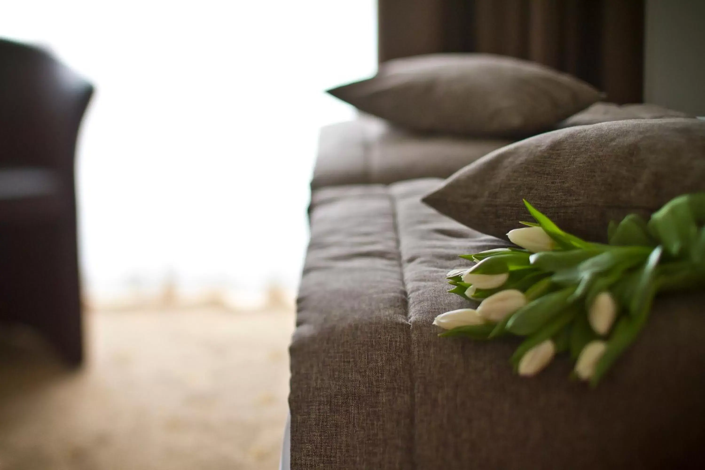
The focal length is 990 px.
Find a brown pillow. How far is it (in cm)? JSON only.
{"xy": [469, 94], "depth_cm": 177.4}
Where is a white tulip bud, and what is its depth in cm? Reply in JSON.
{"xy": [458, 318], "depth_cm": 94.2}
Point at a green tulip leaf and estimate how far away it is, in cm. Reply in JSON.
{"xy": [562, 258], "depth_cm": 91.7}
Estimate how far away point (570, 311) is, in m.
0.888
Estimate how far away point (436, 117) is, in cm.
182.3
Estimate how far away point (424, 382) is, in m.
0.953
